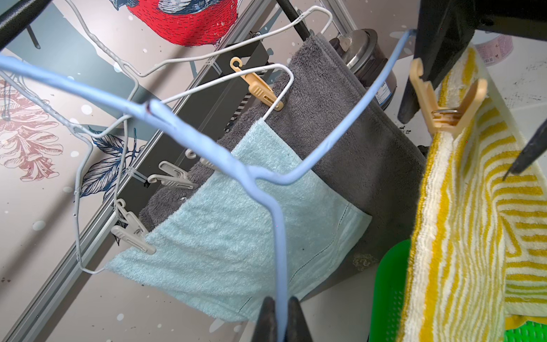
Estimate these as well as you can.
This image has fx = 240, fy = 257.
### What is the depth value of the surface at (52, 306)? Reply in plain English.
Relative to the camera, the surface at (52, 306) sits at a depth of 0.414 metres.

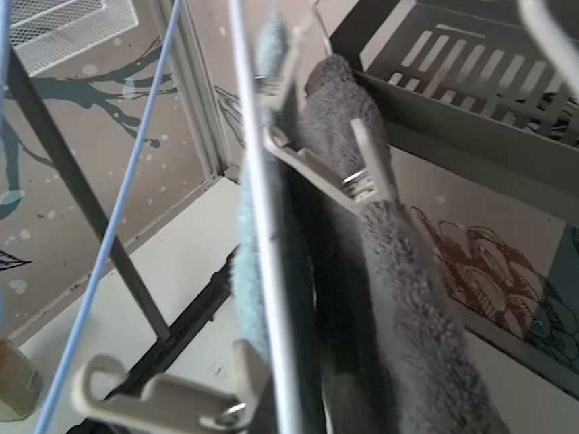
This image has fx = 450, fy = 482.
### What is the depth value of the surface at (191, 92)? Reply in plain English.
Relative to the camera, the surface at (191, 92) sits at a depth of 0.731 metres.

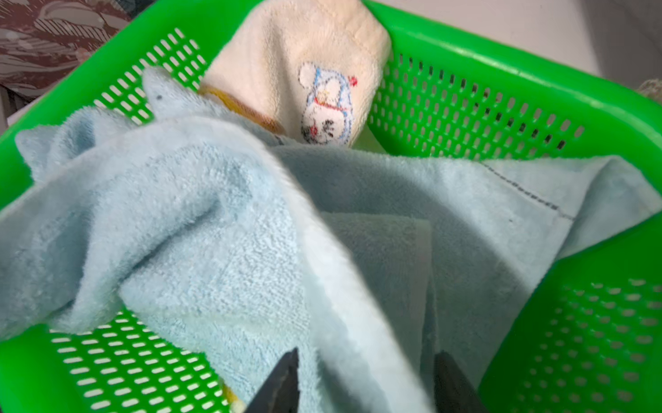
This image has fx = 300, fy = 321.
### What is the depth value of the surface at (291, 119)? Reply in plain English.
Relative to the camera, the surface at (291, 119) sits at a depth of 0.188 metres.

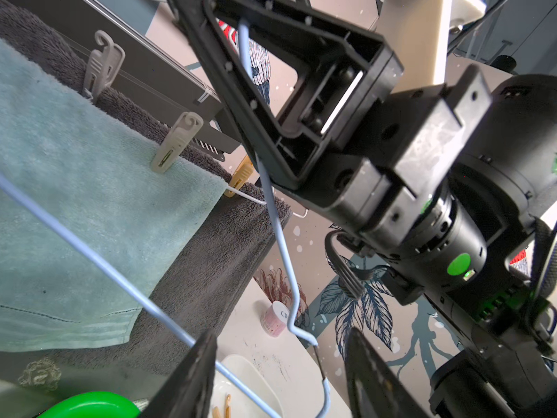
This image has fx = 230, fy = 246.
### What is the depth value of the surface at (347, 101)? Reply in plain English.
Relative to the camera, the surface at (347, 101) sits at a depth of 0.088 metres.

